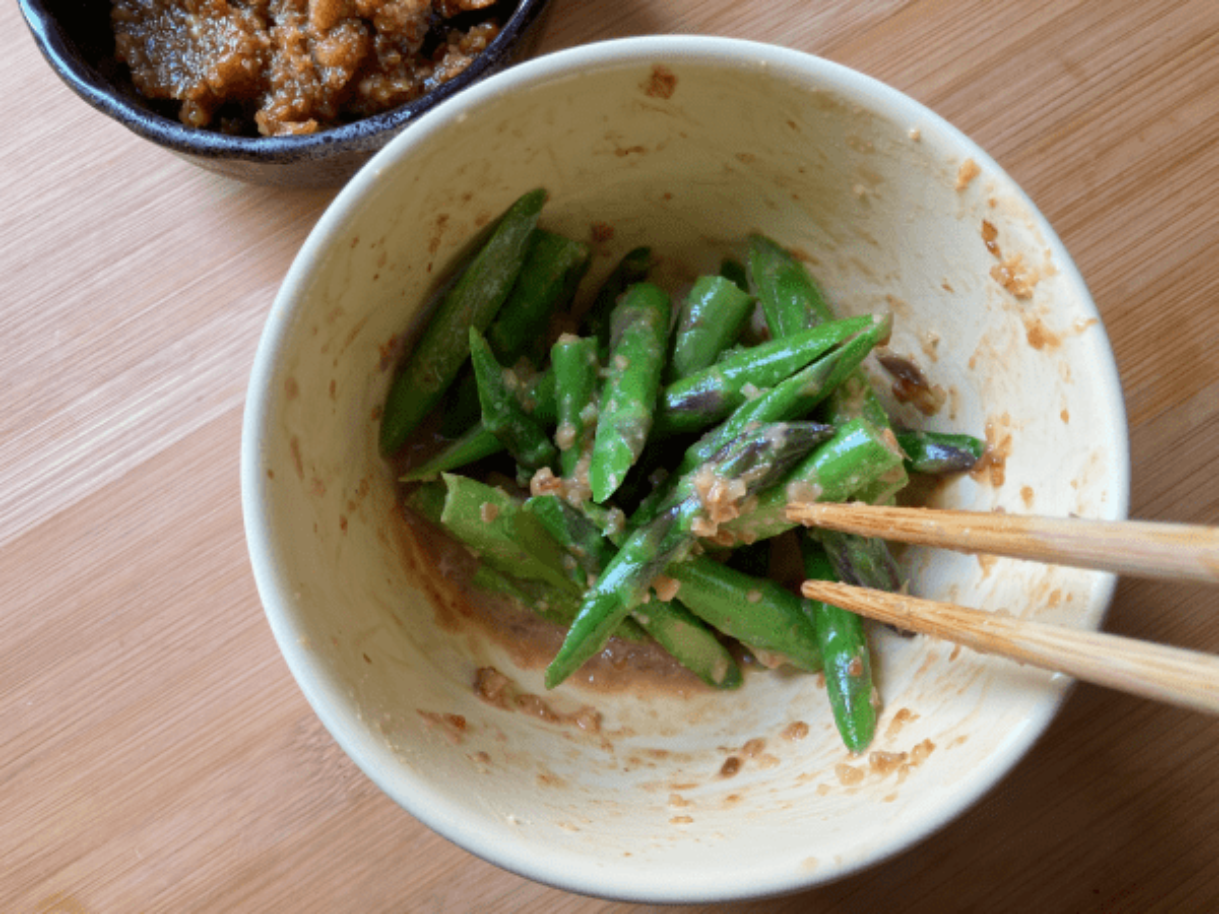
[INFO] Euclidean the wooden chopstick at (1035,539)–the green vegetable at (675,535): 72 mm.
[INFO] Euclidean the spot at pixel (173,206)–the spot at pixel (673,657): 150 mm.
[INFO] Euclidean the spot at pixel (175,687)–the spot at pixel (951,352): 174 mm.
[INFO] more remote of the wooden chopstick at (1035,539) and the spot at pixel (673,657): The spot at pixel (673,657).
[INFO] viewer distance to the green vegetable at (675,535): 259 mm.
[INFO] depth of the spot at pixel (173,206): 305 mm.
